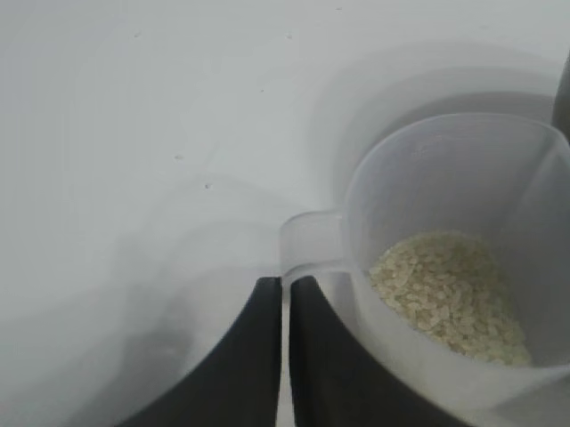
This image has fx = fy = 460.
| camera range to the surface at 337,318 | 10 cm. |
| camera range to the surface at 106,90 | 25 cm. |
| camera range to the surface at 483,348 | 18 cm. |
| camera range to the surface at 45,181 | 21 cm. |
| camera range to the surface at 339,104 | 26 cm. |
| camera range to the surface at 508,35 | 31 cm. |
